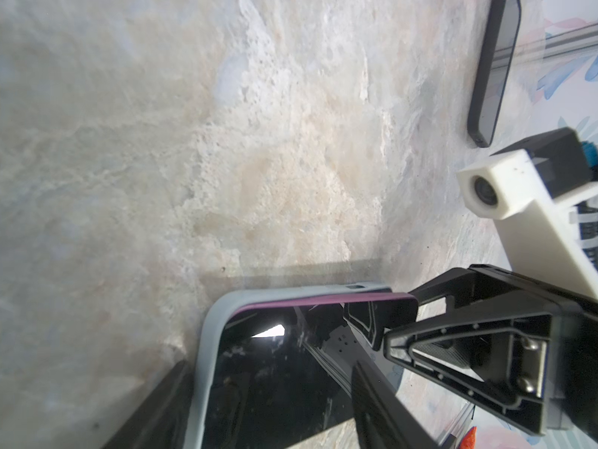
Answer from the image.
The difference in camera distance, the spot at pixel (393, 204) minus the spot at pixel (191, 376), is 4.3 inches.
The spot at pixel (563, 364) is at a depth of 5.3 inches.
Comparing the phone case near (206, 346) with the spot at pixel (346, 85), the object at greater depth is the spot at pixel (346, 85).
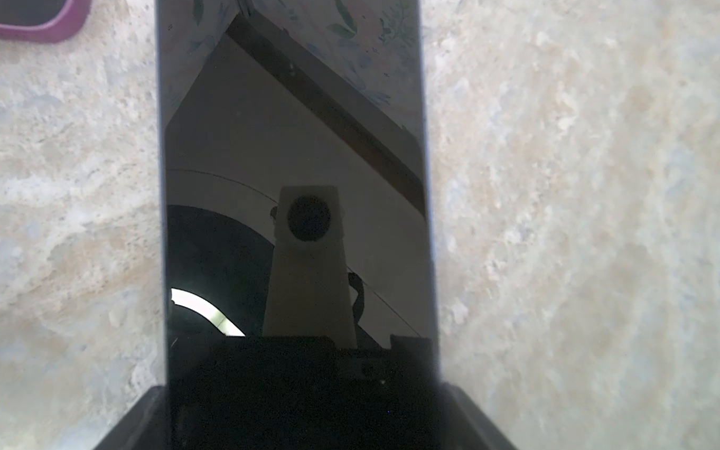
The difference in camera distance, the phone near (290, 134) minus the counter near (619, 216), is -0.8 inches.
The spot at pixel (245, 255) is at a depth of 3.6 inches.
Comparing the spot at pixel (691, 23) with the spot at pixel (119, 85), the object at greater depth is the spot at pixel (691, 23).
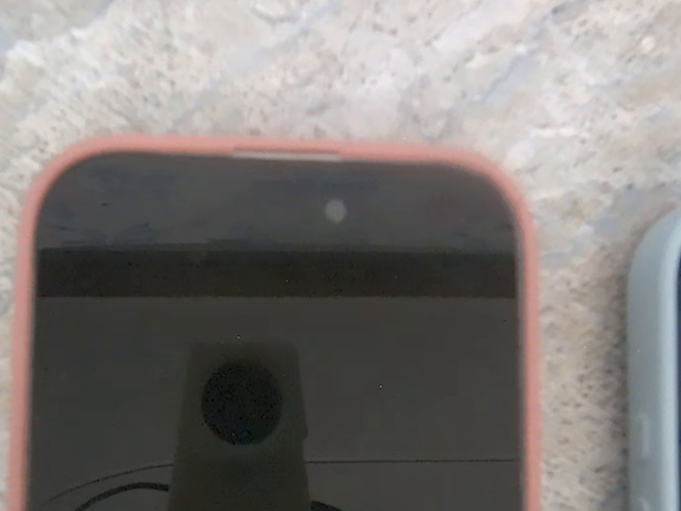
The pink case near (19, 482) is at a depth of 3.3 inches.
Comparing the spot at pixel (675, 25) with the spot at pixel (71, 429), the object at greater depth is the spot at pixel (675, 25).
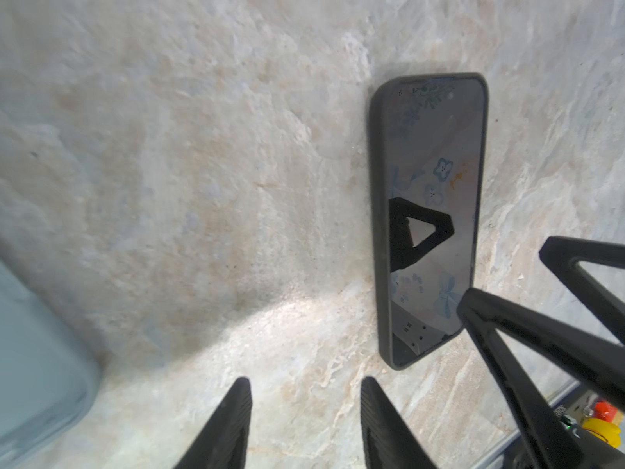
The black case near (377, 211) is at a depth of 5.3 inches.
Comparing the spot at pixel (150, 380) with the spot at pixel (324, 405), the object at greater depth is the spot at pixel (324, 405).
